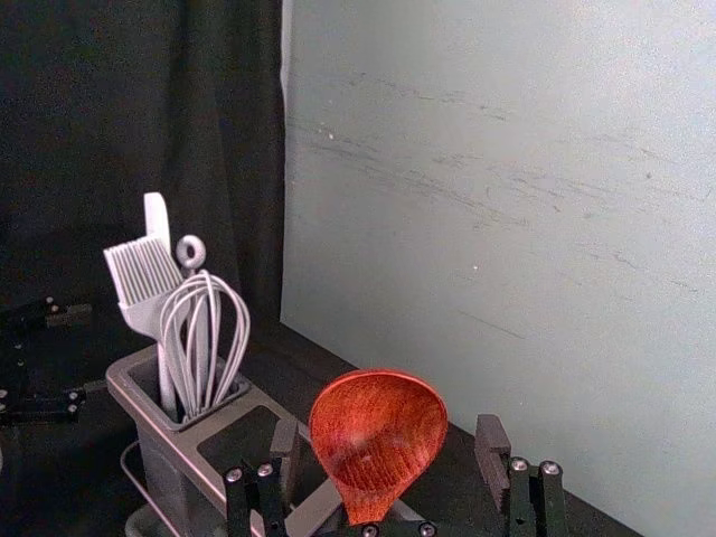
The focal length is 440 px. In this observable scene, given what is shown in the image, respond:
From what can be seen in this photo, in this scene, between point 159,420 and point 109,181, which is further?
point 109,181

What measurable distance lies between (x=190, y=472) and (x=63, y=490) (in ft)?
0.75

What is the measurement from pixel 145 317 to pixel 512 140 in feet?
1.84

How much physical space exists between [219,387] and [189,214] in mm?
686

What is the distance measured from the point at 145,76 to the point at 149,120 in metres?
0.07

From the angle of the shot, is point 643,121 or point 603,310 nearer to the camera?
point 643,121

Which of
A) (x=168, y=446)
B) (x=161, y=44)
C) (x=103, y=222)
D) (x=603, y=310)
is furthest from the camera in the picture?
(x=103, y=222)

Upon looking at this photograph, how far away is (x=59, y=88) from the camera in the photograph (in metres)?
0.64

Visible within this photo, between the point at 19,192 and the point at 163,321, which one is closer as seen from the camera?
the point at 163,321

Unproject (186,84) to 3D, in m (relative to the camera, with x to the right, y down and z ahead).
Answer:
(-0.296, -0.321, 0.757)

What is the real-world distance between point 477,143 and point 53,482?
2.118 ft

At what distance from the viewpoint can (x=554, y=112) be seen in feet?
1.94

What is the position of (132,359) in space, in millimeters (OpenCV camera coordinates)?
(-143, 57, 279)

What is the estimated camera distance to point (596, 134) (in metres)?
0.57

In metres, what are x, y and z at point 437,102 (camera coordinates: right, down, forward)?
(0.125, -0.258, 0.678)

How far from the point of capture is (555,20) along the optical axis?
554 mm

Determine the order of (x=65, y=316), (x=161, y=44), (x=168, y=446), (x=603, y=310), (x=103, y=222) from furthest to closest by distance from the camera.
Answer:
(x=103, y=222) → (x=161, y=44) → (x=603, y=310) → (x=65, y=316) → (x=168, y=446)

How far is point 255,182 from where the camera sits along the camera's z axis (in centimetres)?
87.8

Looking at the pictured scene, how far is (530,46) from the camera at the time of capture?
0.58 meters

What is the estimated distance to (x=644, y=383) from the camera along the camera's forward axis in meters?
0.64

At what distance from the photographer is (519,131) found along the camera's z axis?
624 millimetres

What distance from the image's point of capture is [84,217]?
2.443ft

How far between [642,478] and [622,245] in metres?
0.39
